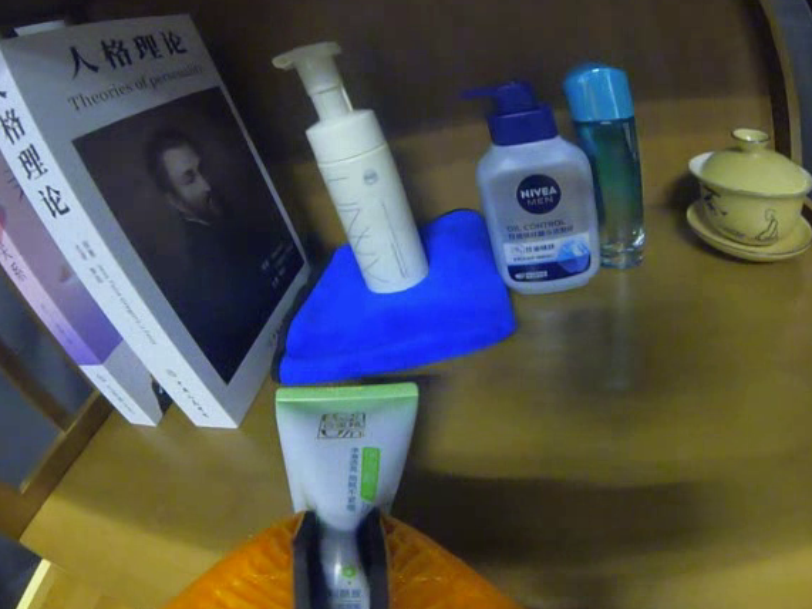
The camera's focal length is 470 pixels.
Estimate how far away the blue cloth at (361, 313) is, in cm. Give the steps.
Physical span ≈ 12.9 cm
Edge pixels: (286, 338), (496, 270)
Span in the image = √((496 - 286)² + (338 - 270)²) = 221 px
Distance from the camera = focal length · physical span / span in the image = 470 · 12.9 / 221 = 27.4 cm
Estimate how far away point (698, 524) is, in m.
0.12
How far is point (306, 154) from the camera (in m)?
0.34
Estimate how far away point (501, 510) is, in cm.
16.3
